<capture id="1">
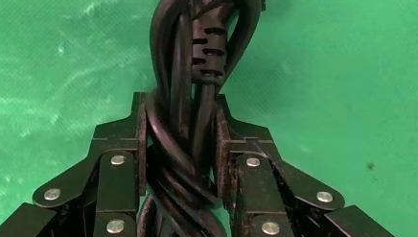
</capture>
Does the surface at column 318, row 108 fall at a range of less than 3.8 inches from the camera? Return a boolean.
false
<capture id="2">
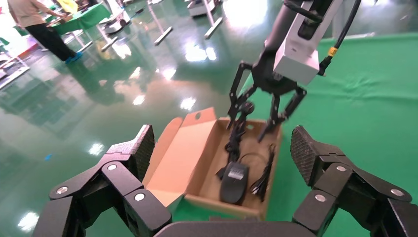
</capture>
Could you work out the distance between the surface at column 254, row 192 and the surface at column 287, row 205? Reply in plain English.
Roughly 2.9 inches in a straight line.
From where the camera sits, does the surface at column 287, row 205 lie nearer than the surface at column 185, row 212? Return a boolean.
true
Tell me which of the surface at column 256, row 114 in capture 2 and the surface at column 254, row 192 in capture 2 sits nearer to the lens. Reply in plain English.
The surface at column 254, row 192 in capture 2 is closest.
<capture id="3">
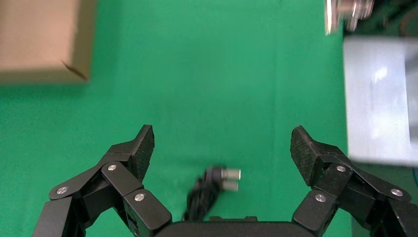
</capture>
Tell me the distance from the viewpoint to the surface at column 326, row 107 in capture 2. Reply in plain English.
22.9 inches or so.
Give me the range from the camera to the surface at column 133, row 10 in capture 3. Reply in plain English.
The camera is 13.4 inches from the surface at column 133, row 10 in capture 3.
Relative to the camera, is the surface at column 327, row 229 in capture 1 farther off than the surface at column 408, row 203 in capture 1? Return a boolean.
false
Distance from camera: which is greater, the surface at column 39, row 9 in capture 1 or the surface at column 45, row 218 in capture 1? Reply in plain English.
The surface at column 39, row 9 in capture 1, by depth.
